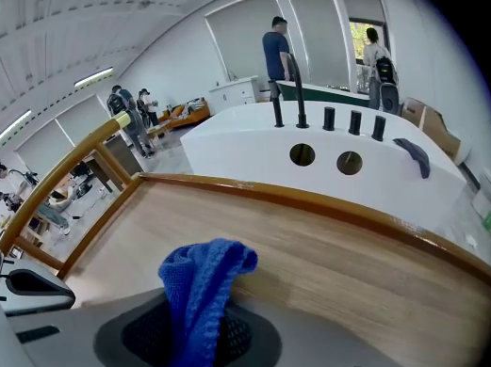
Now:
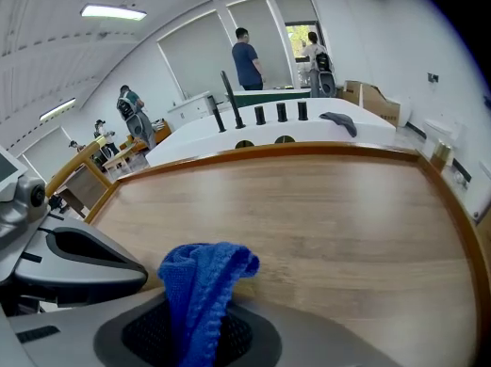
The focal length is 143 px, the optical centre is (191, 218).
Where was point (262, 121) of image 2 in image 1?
[330, 127]
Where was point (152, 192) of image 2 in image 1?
[186, 226]
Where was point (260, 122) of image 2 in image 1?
[328, 127]
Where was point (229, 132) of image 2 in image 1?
[287, 129]
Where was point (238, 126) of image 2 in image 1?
[300, 125]
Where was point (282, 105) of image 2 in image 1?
[357, 115]
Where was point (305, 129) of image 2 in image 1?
[376, 152]
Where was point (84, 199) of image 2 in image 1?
[109, 174]
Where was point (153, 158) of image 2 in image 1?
[188, 142]
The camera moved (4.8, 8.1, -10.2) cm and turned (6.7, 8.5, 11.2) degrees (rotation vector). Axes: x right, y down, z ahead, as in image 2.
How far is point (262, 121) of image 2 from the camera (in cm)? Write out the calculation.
In image 1: (330, 127)
Lens distortion: too large to triangulate
Depth: about 56.5 cm
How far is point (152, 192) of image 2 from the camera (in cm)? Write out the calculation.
In image 1: (186, 226)
Lens distortion: small
Without the rotation = (186, 226) rotated by (-6.7, -8.5, -11.2) degrees = (168, 246)
Shift in y = 246 - 192 = 54 px
Pixels from centre = 246 - 218 = 28 px
Depth = (focal length * move down - pixels from centre * move ahead) / shift = (143 * 8.1 - 28 * (-10.2)) / 54 = (1158.3 - (-285.6)) / 54 = 1443.9 / 54 = 26.7 cm
